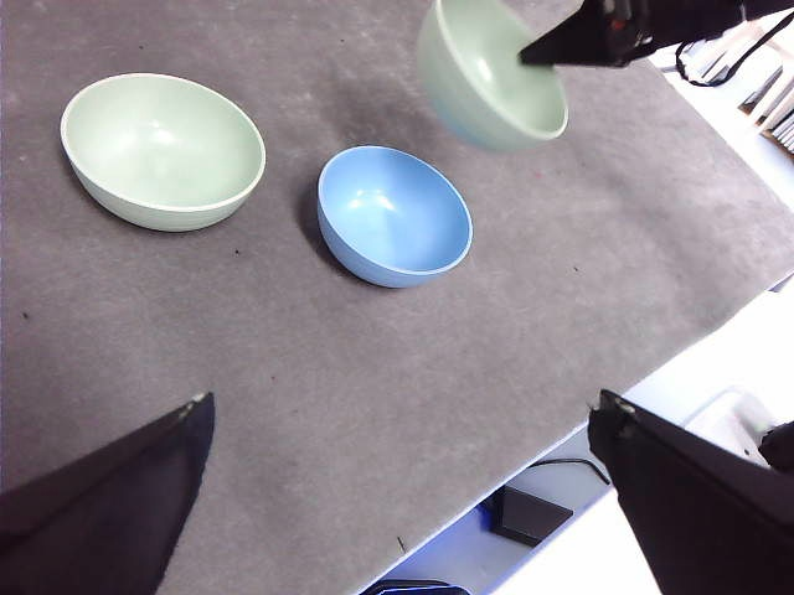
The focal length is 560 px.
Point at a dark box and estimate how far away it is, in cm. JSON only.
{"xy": [527, 513], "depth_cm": 131.9}
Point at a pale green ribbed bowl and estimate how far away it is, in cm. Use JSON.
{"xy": [490, 74], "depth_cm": 52.2}
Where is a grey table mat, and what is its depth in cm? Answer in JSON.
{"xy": [374, 373], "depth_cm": 44.0}
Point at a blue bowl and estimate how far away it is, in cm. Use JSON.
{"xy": [395, 215], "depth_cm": 53.3}
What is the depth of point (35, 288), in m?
0.38
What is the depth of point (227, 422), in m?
0.38
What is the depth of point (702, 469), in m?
0.09
